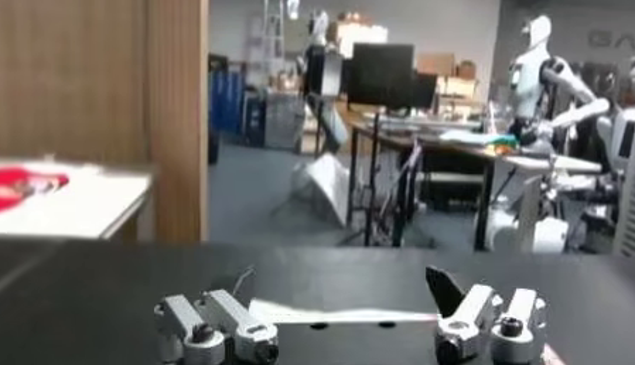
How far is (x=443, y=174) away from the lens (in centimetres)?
420.8

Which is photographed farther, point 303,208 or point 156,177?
point 303,208

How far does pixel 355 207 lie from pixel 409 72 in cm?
153.3

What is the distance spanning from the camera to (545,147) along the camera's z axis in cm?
270.8

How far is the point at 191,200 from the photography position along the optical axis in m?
1.16

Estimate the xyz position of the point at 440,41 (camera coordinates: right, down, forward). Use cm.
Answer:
(200.0, -228.4, 744.2)

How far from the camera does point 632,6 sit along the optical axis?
675.5 cm

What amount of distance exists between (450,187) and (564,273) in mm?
3644

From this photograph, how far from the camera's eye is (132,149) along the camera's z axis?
1.46m

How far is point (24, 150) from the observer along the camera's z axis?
1363 mm

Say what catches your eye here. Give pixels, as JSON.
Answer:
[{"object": "shirt", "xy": [338, 316]}]

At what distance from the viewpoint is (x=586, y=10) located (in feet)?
22.62

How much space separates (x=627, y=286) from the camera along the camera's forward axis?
639 millimetres

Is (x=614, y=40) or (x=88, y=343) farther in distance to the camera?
(x=614, y=40)

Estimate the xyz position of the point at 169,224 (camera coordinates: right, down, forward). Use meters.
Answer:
(-0.406, 0.113, 1.280)

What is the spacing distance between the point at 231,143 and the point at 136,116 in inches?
218.68

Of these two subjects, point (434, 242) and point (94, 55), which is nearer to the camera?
point (94, 55)

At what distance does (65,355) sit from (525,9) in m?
7.97
